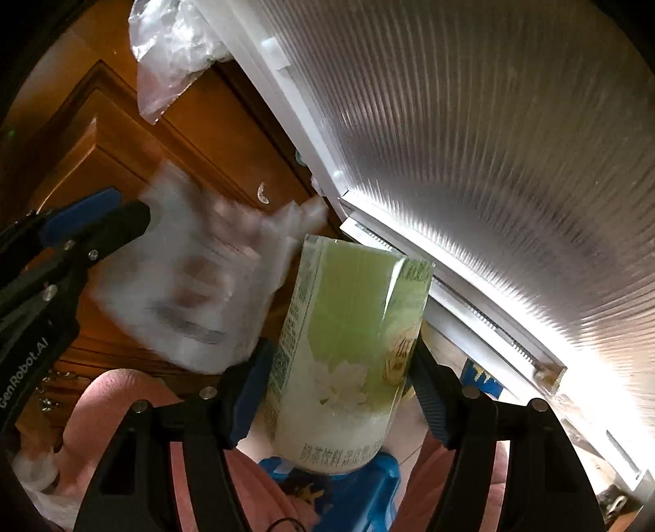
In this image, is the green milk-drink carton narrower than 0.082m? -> Yes.
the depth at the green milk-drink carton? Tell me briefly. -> The distance between the lens and the green milk-drink carton is 0.081m.
